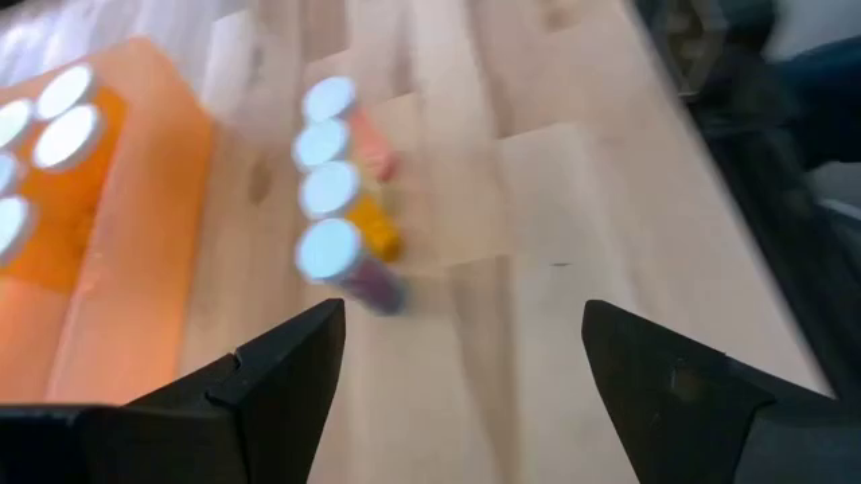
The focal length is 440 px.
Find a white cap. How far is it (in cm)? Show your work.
Position in the image: (70, 139)
Endpoints: (40, 169), (97, 112)
Apparent span = √((97 - 40)² + (169 - 112)²) = 81 px
True span ≈ 4.6 cm
Distance = focal length · true span / apparent span = 440 · 4.6 / 81 = 25.0 cm
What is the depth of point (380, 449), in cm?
20.0
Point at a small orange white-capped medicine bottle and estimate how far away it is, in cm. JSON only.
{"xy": [330, 101], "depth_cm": 21.4}
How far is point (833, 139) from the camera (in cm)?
19.3
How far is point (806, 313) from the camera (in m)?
0.17
